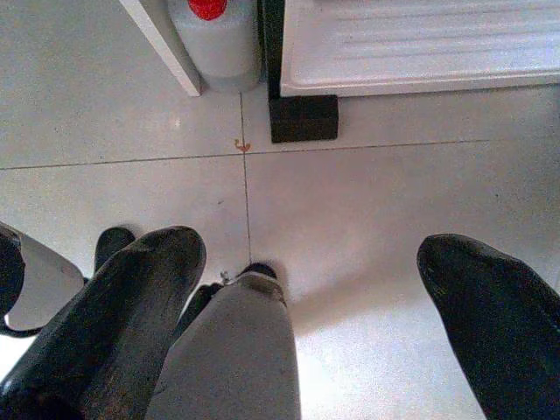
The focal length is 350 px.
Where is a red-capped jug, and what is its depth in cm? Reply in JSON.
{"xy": [214, 39], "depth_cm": 45.0}
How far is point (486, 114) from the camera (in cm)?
63.0
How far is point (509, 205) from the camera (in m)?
0.64
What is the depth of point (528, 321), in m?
0.06
